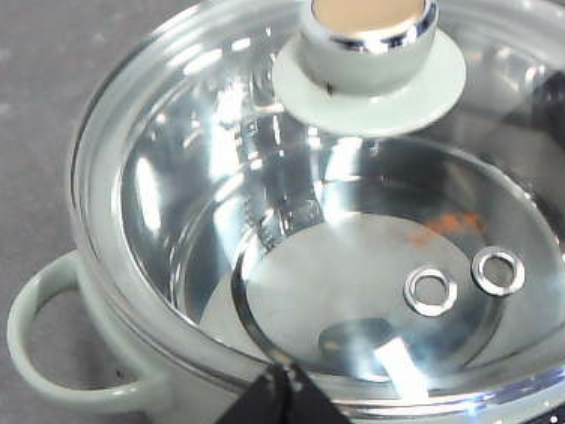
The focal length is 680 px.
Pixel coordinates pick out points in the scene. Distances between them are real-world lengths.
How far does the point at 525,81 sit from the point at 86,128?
19.5cm

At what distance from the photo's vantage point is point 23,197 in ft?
1.52

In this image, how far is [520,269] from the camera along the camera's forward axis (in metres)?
0.31

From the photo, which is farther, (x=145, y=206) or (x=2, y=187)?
(x=2, y=187)

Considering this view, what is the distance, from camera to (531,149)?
0.32 metres

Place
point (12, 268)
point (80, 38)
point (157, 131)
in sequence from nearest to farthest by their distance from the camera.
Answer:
1. point (157, 131)
2. point (12, 268)
3. point (80, 38)

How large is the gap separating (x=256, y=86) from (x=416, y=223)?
0.11 m

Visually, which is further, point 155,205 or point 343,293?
point 343,293

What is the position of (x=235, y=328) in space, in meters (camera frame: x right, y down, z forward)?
(-0.023, 0.057, 0.328)

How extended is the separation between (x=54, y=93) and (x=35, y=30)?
0.09 metres

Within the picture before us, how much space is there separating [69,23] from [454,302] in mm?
432

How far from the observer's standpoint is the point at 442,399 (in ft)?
0.62

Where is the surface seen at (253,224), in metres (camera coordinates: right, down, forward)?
(-0.015, 0.007, 0.357)

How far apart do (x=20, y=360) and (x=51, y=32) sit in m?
0.42

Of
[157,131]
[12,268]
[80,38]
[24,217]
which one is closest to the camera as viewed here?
[157,131]

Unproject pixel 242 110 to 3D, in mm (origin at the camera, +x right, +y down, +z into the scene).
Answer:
(-20, -50, 341)

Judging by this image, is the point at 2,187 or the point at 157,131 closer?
the point at 157,131

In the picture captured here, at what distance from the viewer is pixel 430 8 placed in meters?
0.23

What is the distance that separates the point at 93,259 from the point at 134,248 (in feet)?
0.07

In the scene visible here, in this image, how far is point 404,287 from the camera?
0.33 metres

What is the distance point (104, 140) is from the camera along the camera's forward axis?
29.3 cm

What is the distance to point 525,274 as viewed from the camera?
30.4cm

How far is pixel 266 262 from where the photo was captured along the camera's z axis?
1.177 feet
